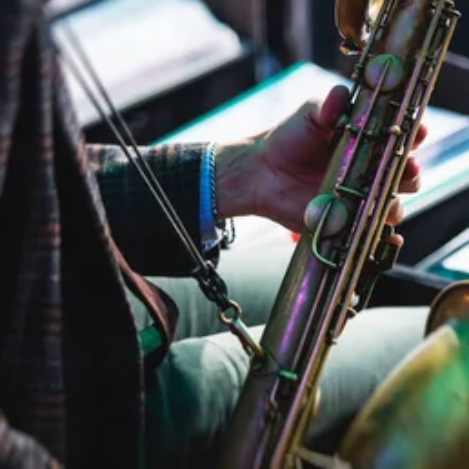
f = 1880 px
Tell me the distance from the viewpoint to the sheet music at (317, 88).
1.91 metres
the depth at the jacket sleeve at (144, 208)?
1.51 metres
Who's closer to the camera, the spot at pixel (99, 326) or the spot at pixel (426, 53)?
the spot at pixel (99, 326)
